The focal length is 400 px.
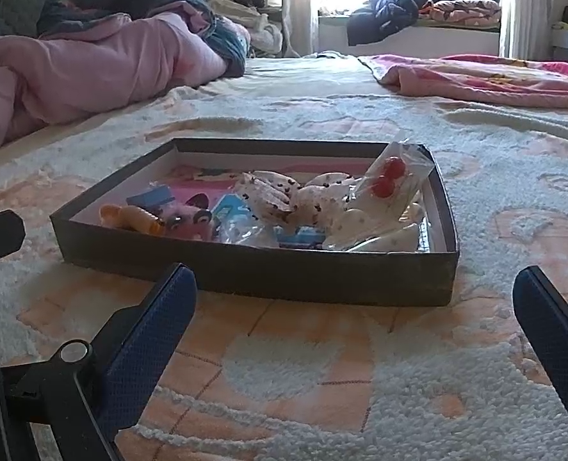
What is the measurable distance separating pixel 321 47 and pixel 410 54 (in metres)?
0.67

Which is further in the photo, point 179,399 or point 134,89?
point 134,89

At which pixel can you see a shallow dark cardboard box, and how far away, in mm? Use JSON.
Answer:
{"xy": [256, 275], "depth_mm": 241}

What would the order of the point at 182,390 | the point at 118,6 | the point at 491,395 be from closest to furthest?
the point at 491,395, the point at 182,390, the point at 118,6

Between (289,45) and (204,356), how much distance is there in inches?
102.96

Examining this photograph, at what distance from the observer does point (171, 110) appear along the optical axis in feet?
2.62

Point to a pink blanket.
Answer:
(506, 80)

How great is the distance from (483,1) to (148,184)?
2.95 meters

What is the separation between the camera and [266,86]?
1038mm

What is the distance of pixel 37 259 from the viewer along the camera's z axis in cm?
29.1

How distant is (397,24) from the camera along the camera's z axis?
2455 mm

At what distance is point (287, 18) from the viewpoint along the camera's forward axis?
95.39 inches

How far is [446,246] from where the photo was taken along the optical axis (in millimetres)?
248

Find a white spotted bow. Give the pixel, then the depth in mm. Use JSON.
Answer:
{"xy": [294, 198], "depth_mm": 287}

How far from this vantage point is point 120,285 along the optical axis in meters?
0.27

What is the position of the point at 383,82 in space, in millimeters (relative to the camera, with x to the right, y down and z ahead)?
(249, -374, 922)

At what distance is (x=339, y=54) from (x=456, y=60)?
3.689 ft

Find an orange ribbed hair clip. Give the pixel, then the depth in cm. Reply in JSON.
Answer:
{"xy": [131, 218], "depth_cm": 30.5}

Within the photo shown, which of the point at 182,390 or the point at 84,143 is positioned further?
the point at 84,143

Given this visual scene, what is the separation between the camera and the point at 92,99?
79.6 cm

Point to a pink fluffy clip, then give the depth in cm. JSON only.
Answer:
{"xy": [189, 218], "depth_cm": 28.9}

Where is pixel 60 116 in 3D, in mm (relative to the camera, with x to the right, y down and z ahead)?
(-515, -225, 758)
